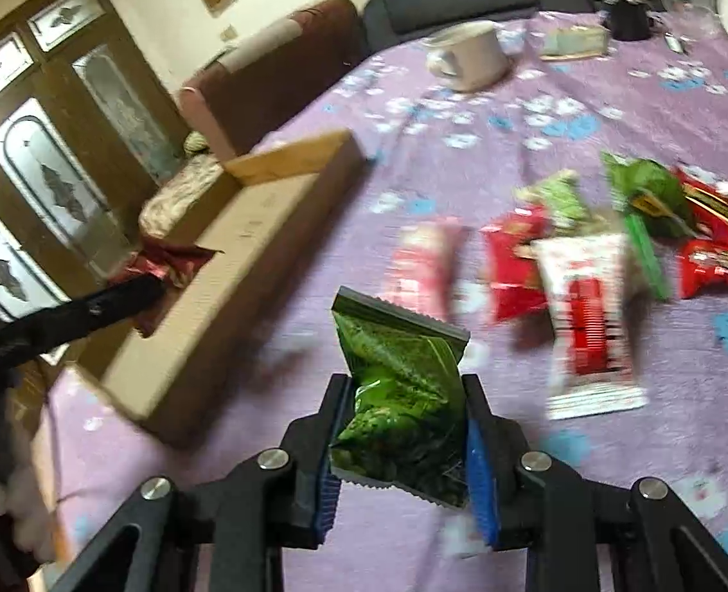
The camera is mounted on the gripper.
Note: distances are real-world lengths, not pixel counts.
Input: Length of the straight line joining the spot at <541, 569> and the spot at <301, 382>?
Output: The straight-line distance between the spot at <541, 569> and the spot at <301, 382> is 178 millimetres.
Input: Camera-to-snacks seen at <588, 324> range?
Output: From the lens, the snacks seen at <588, 324> are about 128 millimetres away.
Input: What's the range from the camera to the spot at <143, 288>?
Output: Along the camera's viewing axis, the spot at <143, 288> is 187 millimetres out.
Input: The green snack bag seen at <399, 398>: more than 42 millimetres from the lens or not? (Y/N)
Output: Y
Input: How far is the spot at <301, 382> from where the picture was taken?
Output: The spot at <301, 382> sits 214 millimetres from the camera.
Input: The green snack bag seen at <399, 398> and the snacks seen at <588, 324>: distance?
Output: As the crow flies, the green snack bag seen at <399, 398> to the snacks seen at <588, 324> is 79 millimetres.
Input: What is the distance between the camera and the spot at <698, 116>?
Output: Seen from the camera, the spot at <698, 116> lies at a depth of 194 millimetres.
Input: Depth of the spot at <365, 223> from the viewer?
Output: From the viewpoint of this photo, the spot at <365, 223> is 287 millimetres away.
